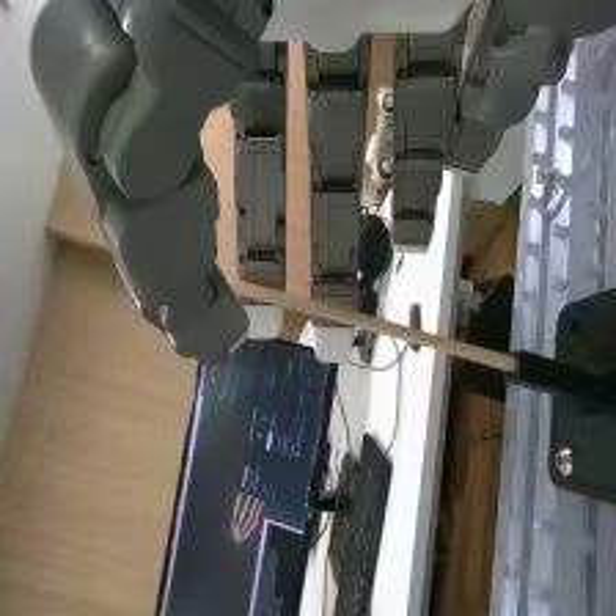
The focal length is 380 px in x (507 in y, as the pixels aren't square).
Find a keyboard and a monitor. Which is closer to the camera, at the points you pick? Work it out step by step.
Keyboard: at (369, 490), depth ≈ 67.9 cm
Monitor: at (251, 477), depth ≈ 85.6 cm
Compare the depths: 67.9 < 85.6
Closer: keyboard
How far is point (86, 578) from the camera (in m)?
2.27
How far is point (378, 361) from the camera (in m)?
0.84
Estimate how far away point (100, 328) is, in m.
2.50
